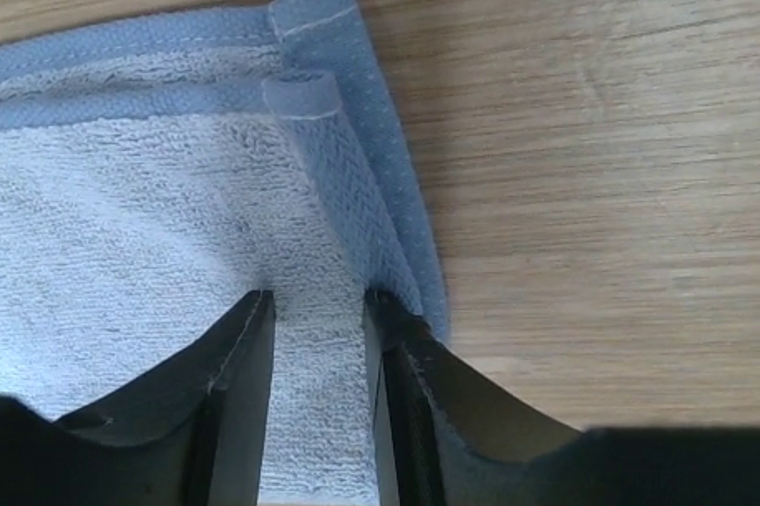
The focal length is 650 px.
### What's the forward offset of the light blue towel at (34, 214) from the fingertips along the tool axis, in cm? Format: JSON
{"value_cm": 2.0}

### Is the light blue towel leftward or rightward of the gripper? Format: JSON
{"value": "left"}

